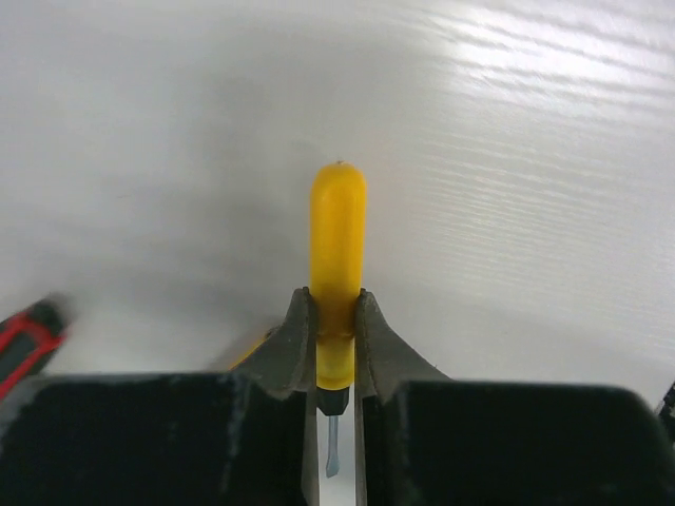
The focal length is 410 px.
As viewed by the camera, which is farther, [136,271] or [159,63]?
[136,271]

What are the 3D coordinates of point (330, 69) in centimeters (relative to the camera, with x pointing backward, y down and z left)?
(-15.8, -7.2, 0.5)

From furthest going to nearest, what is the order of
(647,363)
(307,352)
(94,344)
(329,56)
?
(94,344) → (647,363) → (329,56) → (307,352)

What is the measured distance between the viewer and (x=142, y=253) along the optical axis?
203 mm

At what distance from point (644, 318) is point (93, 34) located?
0.263 m

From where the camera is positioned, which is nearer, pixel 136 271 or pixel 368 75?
pixel 368 75

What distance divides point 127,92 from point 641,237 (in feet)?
0.729

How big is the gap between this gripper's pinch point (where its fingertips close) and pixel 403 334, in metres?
0.063

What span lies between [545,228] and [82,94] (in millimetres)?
205

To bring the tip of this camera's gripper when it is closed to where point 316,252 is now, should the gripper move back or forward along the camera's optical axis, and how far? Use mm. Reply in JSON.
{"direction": "back", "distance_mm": 25}

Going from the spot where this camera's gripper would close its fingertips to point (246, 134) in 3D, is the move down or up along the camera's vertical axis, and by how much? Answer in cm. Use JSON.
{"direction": "up", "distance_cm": 6.8}

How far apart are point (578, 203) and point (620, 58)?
5.3 centimetres

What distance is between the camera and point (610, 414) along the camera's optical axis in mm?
32

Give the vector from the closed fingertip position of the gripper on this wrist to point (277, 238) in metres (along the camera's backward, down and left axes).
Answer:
(-0.040, -0.025, 0.028)

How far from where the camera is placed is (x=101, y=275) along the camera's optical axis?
21.3 cm

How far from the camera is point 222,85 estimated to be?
0.167 m

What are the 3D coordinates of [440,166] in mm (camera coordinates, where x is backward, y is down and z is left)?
(-166, -36, -40)

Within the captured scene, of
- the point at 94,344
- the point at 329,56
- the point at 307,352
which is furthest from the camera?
the point at 94,344

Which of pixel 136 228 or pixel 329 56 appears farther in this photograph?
pixel 136 228

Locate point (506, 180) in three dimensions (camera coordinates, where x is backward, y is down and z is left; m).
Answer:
(-0.165, -0.030, -0.066)

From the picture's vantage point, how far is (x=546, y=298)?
0.597 ft

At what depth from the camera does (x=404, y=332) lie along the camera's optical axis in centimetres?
19.9

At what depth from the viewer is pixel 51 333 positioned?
0.719ft

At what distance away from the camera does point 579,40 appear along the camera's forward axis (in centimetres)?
14.3

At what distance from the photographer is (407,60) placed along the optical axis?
0.153 meters

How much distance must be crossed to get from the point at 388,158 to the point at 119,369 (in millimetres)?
194

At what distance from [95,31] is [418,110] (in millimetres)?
135
